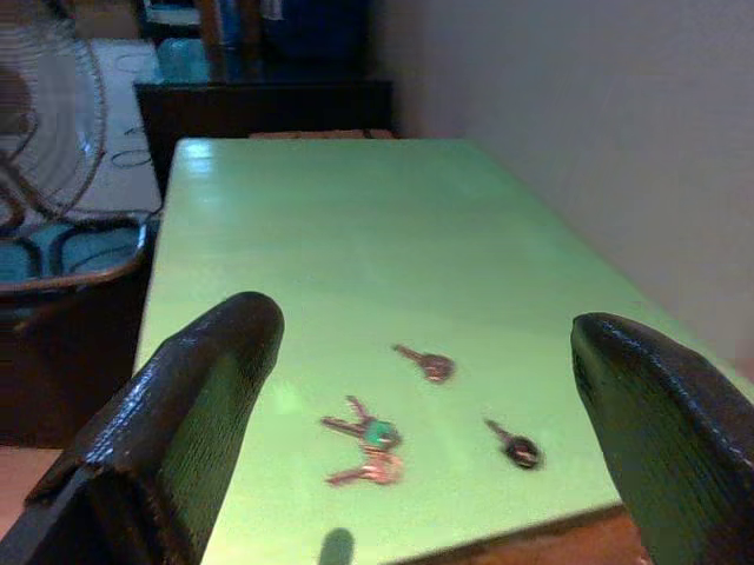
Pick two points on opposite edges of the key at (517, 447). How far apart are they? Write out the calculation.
Physical span: about 4.2 cm
Edges: (489, 419), (536, 465)
Span in the image = sqrt((536 - 489)^2 + (465 - 419)^2) = 66 px
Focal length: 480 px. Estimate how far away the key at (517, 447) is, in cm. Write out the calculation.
Depth = focal length * physical span / span in the image = 480 * 4.2 / 66 = 30.5 cm
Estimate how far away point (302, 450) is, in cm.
30.9
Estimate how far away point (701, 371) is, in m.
0.073
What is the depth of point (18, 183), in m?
0.784
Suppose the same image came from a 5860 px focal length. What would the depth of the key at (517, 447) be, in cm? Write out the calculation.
Depth = focal length * physical span / span in the image = 5860 * 4.2 / 66 = 372.9 cm
